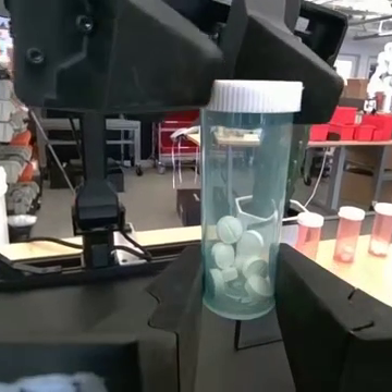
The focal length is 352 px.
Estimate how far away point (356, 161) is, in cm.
344.9
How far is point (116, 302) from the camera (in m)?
0.559
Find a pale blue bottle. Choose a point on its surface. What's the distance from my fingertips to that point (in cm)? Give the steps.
Where the fingertips would meet: at (234, 257), depth ≈ 10.9 cm
Pale blue bottle: at (242, 219), depth ≈ 8.9 cm
Ahead = object depth - fingertip depth = 8.9 - 10.9 = -2.0 cm
Right of the fingertips ≈ 0.0 cm
Down from the fingertips ≈ -1.3 cm
Total distance = √(ahead² + right² + down²) = √((-2.0)² + 0.0² + (-1.3)²) = 2.4 cm
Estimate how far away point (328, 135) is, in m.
2.842
